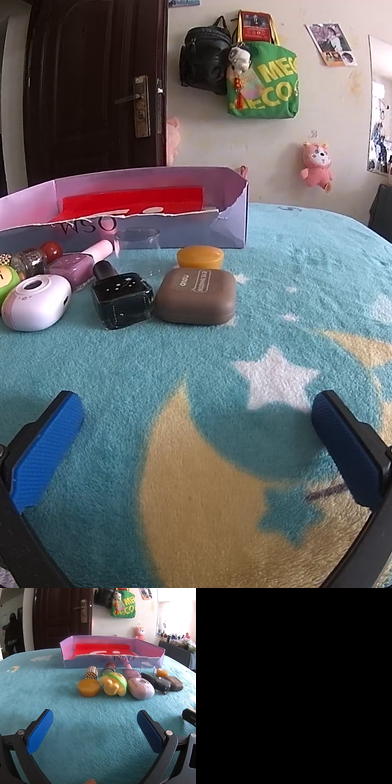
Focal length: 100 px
Measured point to point, the brown case at (x=176, y=683) and the dark square bottle at (x=162, y=684) are 5.0 cm apart.
Between the purple open box at (x=70, y=662) and the dark square bottle at (x=162, y=684), the one lying at greater depth is the purple open box.
The camera is separated from the green-yellow toy at (x=114, y=684) by 15.0 cm.
